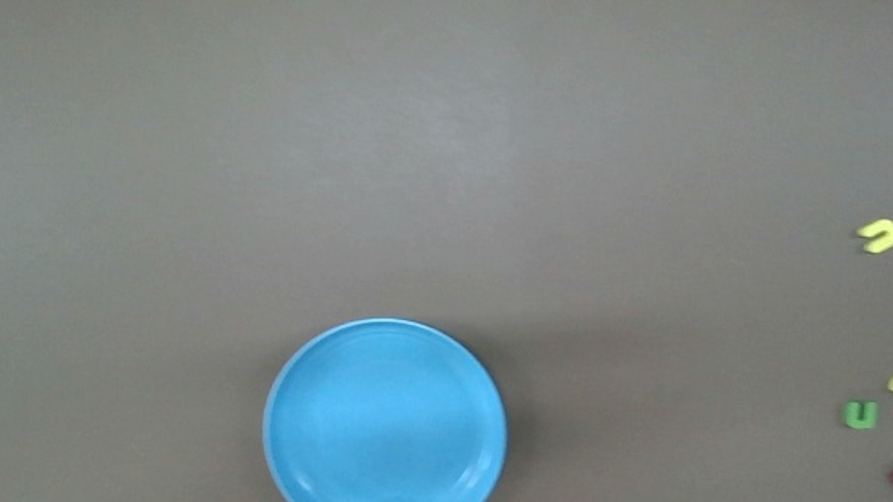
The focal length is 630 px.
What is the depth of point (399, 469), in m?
0.54
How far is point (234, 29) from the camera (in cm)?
48.2
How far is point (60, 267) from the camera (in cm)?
51.4
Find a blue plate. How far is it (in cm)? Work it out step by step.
Position in the image: (383, 417)
Edges: (264, 433), (506, 433)
Apparent span = 506 − 264 = 242 px
Actual span ≈ 19.9 cm
Depth = focal length × actual span / apparent span = 630 × 19.9 / 242 = 51.8 cm
